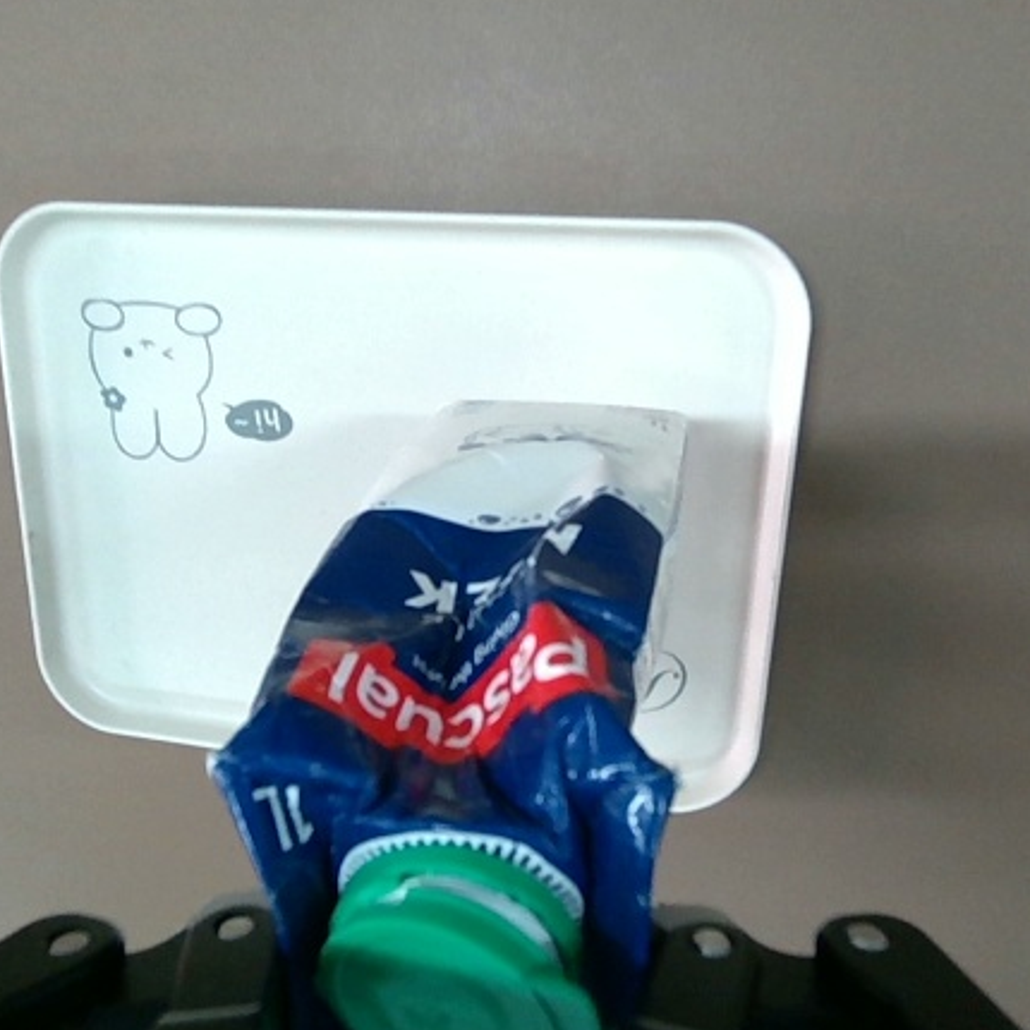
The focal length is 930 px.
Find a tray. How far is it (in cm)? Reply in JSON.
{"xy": [188, 485], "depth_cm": 37.9}
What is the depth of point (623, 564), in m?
0.153
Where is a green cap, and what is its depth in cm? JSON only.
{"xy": [449, 968], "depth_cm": 10.2}
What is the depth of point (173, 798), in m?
0.425
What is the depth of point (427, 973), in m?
0.103
